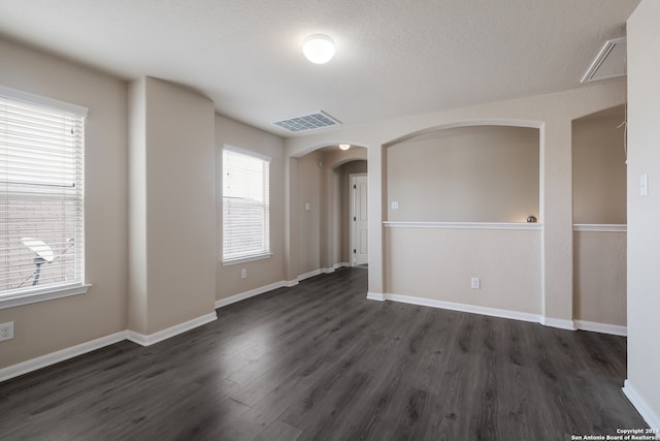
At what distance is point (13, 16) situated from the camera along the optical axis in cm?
190

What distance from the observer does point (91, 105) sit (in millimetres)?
2619

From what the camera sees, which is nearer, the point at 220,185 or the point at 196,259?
the point at 196,259

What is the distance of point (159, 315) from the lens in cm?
282

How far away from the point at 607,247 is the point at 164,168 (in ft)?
15.3

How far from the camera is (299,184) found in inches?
211

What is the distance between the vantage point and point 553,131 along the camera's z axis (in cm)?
311

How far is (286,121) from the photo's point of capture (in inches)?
158

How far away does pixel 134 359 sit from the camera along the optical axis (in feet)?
7.98

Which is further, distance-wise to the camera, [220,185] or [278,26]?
[220,185]

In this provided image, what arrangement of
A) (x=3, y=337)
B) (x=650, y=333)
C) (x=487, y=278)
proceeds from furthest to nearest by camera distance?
(x=487, y=278), (x=3, y=337), (x=650, y=333)

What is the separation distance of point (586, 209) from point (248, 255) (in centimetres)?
496

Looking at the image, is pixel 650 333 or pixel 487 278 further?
pixel 487 278

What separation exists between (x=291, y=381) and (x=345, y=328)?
3.59 feet

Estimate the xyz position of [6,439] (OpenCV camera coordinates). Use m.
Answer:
(-1.77, 1.20, 1.56)

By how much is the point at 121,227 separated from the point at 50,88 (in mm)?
1285

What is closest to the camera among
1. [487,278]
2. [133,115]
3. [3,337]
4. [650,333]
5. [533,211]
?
[650,333]

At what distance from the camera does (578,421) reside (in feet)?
5.49

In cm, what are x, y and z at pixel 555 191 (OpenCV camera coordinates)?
(246, -32, 310)

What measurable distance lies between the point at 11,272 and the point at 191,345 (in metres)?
1.48

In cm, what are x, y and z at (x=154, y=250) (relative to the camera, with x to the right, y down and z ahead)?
(-172, 29, 279)

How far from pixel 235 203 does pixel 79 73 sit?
2102 millimetres

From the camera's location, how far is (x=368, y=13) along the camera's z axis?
74.2 inches
